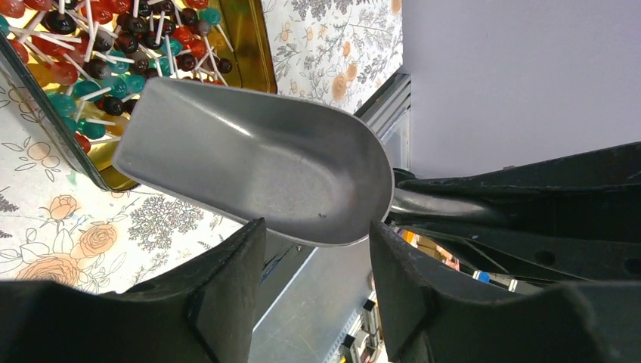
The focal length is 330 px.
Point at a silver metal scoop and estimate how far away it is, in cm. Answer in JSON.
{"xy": [257, 154], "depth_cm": 18.8}
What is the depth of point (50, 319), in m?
0.034
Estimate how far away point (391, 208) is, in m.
0.192
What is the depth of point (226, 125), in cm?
18.0
